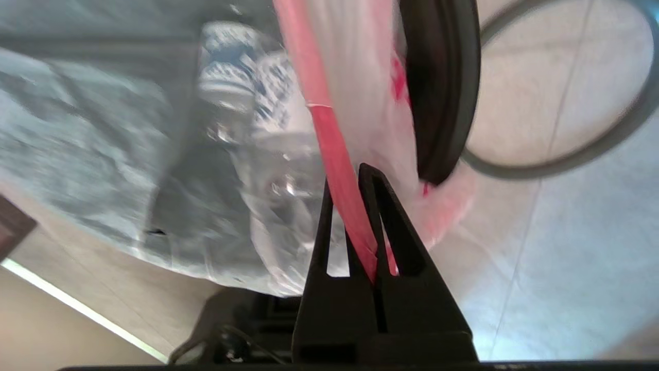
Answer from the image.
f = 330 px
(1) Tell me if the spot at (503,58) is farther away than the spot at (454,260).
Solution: No
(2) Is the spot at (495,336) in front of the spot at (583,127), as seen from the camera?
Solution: No
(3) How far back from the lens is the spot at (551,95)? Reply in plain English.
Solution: It's 414 millimeters away.
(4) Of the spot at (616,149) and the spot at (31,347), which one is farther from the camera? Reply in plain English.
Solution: That's the spot at (31,347).
